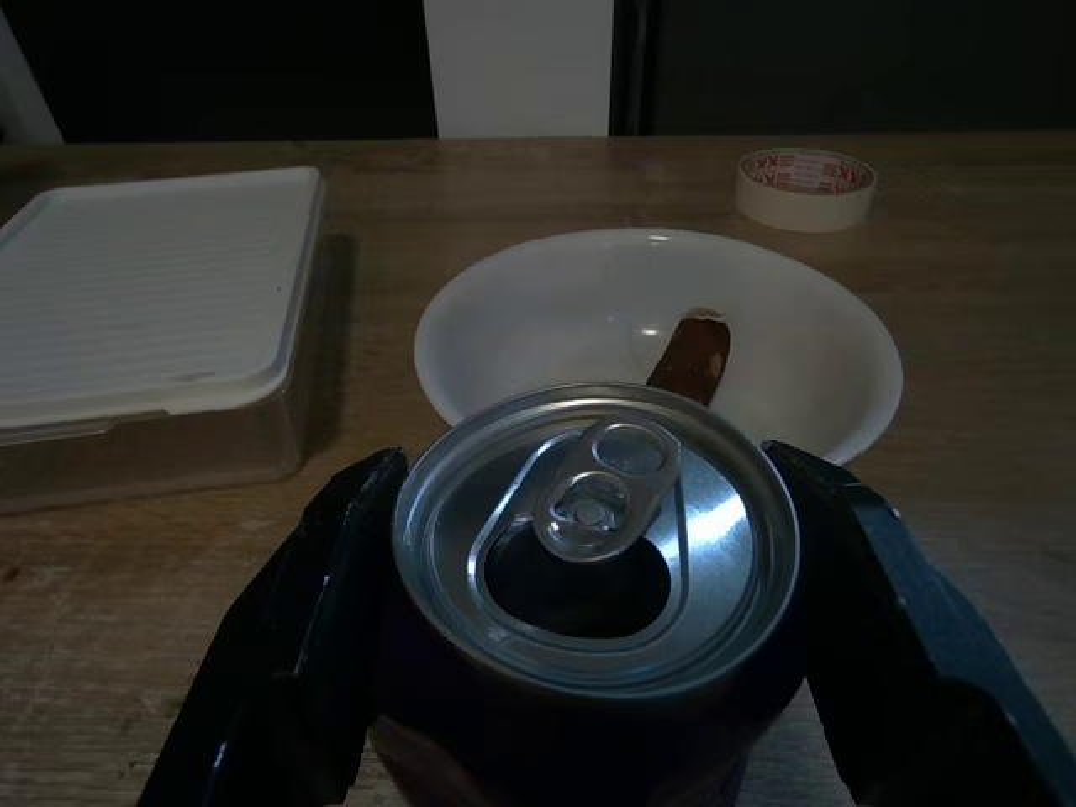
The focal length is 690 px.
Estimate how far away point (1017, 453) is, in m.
0.266
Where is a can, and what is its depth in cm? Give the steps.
Position in the image: (596, 537)
Endpoints: (389, 596), (794, 596)
Apparent size = 794 − 389 = 405 px
True size ≈ 4.5 cm
Depth = focal length × true size / apparent size = 690 × 4.5 / 405 = 7.7 cm
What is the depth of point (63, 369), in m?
0.248
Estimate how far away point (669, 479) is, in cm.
8.5
